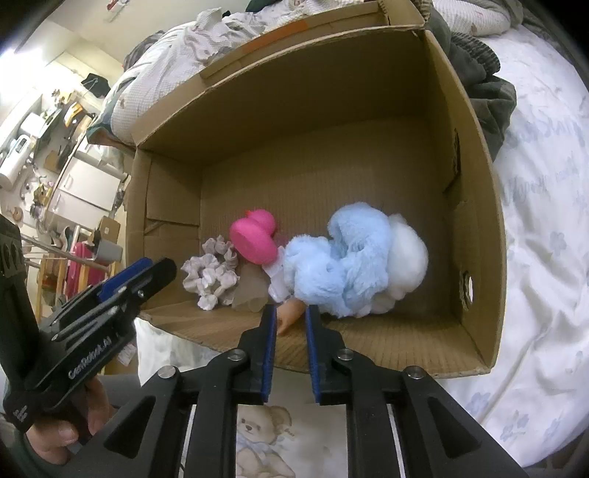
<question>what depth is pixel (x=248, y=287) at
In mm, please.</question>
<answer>209mm.</answer>
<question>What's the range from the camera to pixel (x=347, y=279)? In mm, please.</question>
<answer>It's about 124mm away.</answer>
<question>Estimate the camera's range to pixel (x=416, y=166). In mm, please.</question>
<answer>159mm from the camera.</answer>
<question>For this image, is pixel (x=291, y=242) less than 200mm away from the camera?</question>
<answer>yes</answer>
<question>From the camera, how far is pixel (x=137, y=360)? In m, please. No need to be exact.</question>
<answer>Looks like 0.90m.</answer>
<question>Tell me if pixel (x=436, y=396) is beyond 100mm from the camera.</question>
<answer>no</answer>
